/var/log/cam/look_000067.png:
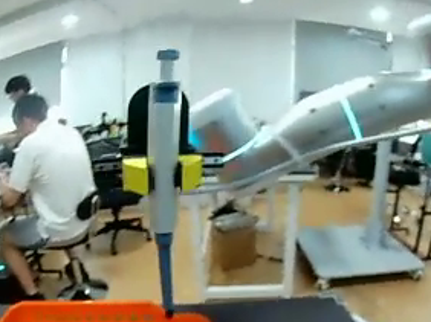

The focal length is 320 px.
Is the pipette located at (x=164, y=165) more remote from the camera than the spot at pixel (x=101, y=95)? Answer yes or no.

No

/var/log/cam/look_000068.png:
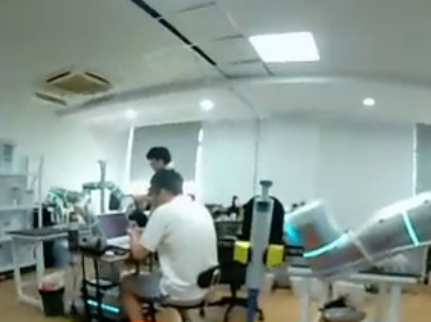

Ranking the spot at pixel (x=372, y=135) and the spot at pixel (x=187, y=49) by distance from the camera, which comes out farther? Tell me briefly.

The spot at pixel (x=372, y=135) is further.

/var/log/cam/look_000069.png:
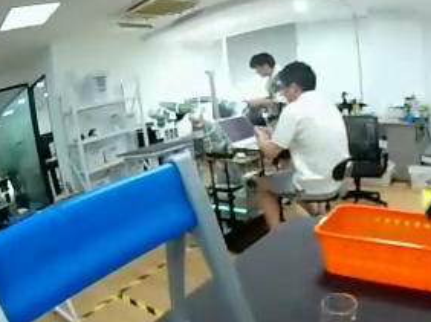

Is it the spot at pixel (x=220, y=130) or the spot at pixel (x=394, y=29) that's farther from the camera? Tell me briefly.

The spot at pixel (x=394, y=29) is deeper.

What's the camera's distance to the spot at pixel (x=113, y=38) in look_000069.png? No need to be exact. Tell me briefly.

16 ft.

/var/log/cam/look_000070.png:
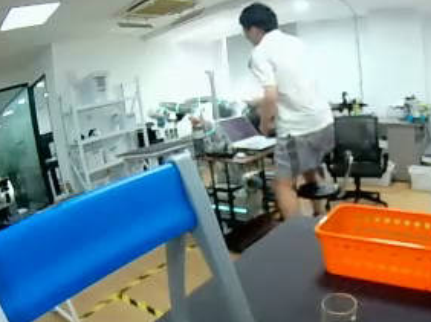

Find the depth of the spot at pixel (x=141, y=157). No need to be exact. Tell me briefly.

Approximately 10 ft.

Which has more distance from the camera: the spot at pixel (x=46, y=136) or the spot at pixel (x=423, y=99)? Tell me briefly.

Looks like the spot at pixel (x=46, y=136).

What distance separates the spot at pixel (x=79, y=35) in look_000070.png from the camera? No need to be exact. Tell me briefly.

I'd estimate 14 ft.

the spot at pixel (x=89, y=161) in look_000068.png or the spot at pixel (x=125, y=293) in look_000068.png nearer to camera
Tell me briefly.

The spot at pixel (x=125, y=293) in look_000068.png is in front.

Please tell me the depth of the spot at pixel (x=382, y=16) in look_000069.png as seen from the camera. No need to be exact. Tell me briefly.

Its depth is about 14 ft.

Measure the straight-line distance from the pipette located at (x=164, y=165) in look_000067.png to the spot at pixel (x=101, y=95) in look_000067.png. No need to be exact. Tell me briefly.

About 17 ft apart.

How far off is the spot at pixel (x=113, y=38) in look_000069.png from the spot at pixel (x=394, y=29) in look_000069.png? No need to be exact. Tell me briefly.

Looks like 14 ft.

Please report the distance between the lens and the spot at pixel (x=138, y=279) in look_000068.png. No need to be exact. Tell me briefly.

Looks like 7 ft.

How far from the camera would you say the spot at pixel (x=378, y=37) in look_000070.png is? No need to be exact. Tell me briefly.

Its depth is about 14 ft.

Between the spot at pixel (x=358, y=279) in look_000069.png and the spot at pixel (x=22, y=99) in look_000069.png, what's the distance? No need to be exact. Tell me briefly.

Around 20 ft, point to point.

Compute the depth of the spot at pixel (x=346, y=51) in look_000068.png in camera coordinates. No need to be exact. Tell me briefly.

10 ft, roughly.

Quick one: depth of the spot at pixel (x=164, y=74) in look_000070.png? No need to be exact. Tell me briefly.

Maybe 19 ft.

